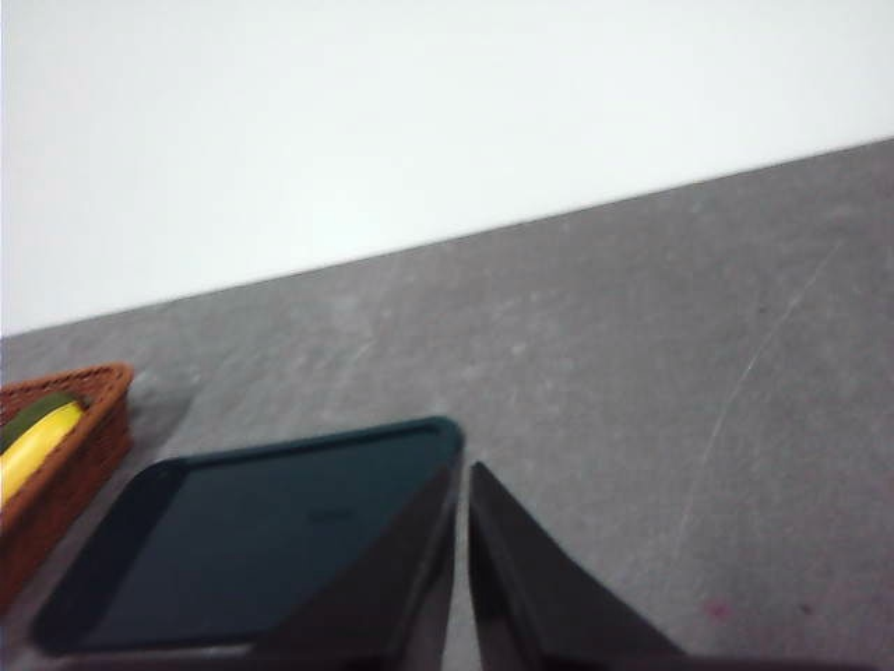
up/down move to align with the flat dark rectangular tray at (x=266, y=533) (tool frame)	down: 19.8 cm
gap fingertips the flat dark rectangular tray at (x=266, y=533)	33.0 cm
